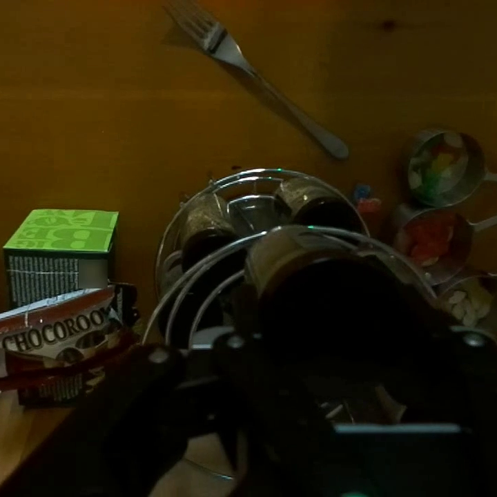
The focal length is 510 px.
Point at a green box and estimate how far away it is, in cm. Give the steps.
Position in the image: (60, 246)
Edges: (4, 258), (112, 258)
Size in the image = 112 - 4 = 108 px
Actual size ≈ 7.3 cm
Distance from the camera = focal length × actual size / size in the image = 510 × 7.3 / 108 = 34.5 cm
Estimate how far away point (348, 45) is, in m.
0.387
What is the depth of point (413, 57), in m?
0.395
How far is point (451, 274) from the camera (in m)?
0.452
